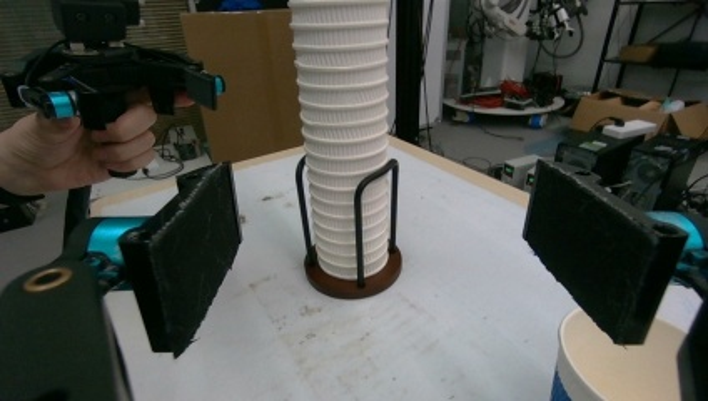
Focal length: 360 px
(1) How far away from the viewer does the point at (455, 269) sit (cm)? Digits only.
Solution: 38.9
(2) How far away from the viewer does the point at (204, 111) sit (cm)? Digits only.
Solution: 185.0
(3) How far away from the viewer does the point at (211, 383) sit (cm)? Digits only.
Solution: 28.4
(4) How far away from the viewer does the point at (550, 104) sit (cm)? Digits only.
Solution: 290.3
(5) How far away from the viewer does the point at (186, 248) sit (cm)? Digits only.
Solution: 7.4
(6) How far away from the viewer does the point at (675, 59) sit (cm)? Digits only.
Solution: 241.9
